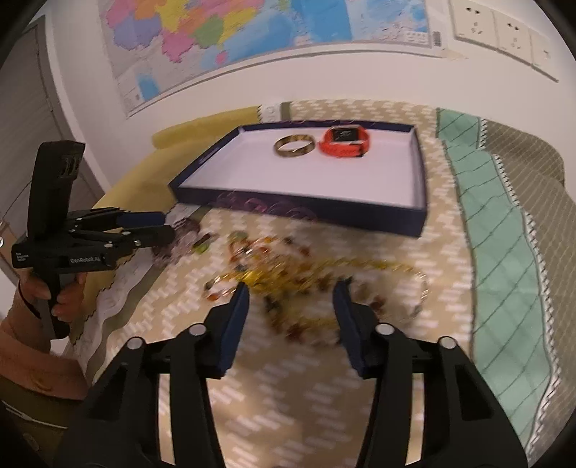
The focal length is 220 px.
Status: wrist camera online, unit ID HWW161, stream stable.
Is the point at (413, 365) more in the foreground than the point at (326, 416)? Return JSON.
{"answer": true}
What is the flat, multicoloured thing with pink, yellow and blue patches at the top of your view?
A map-like picture
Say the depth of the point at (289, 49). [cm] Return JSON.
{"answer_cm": 30.6}
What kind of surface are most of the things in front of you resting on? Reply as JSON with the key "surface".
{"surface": "light-coloured tabletop"}
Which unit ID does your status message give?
The unit ID is HWW161.
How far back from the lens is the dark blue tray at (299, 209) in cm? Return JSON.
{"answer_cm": 19.6}
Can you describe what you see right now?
I see a pale tabletop with a heap of colourful strips, a white dark-rimmed tray holding a ring and a red item, and a hand gripping a black device on the left.
